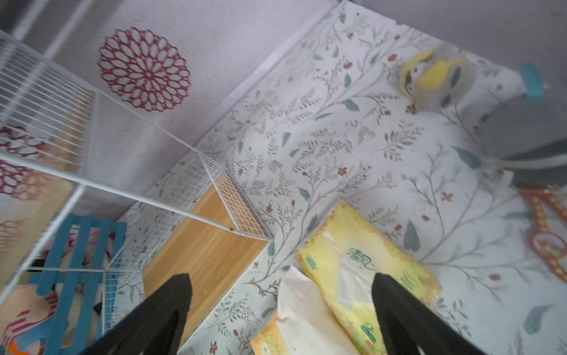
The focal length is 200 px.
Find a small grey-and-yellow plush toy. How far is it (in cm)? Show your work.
Location: (438, 73)
Endpoints: (417, 54), (457, 102)
Size in pixels = sqrt((457 - 417)**2 + (102 - 54)**2) = 62 px
Physical size ~ 7.5 cm
Distance = focal length * physical size / size in pixels = 200 * 7.5 / 62 = 24.2 cm
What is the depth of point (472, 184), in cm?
22.4
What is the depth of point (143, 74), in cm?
44.6
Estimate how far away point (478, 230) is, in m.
0.208
